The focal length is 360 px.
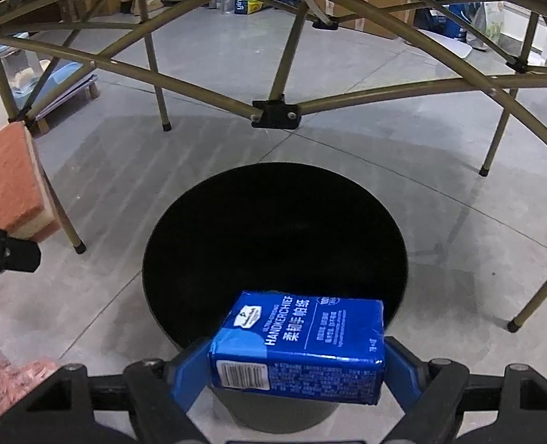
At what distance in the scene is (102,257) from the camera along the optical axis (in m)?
0.638

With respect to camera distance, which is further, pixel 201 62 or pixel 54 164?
pixel 201 62

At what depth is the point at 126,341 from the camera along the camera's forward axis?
520 millimetres

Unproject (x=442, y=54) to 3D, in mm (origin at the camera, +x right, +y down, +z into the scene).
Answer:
(137, -145, 254)

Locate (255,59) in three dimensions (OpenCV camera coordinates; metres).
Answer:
(-0.075, -0.620, 1.266)

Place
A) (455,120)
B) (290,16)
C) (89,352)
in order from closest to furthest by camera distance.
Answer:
1. (89,352)
2. (455,120)
3. (290,16)

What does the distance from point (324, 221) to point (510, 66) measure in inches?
21.78

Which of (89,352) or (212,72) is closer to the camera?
(89,352)

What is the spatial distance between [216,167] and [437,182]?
49.8 cm

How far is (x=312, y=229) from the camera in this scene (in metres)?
0.401

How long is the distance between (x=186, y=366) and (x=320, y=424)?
1.307 feet

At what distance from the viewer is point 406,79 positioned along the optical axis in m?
1.134

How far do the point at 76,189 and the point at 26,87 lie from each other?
0.539 meters

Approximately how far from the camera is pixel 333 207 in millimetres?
367

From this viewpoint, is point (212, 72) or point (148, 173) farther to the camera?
point (212, 72)

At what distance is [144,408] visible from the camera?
0.067 meters

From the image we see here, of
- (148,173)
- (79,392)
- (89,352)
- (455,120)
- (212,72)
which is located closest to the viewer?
(79,392)

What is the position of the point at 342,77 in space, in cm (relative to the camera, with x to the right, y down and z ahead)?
(22.1, -48.7, 112.1)

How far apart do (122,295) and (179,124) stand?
0.534 m

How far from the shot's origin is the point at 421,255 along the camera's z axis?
0.614 meters

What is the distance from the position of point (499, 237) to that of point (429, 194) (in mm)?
178

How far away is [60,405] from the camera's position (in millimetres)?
71

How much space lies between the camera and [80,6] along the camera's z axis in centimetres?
238.1
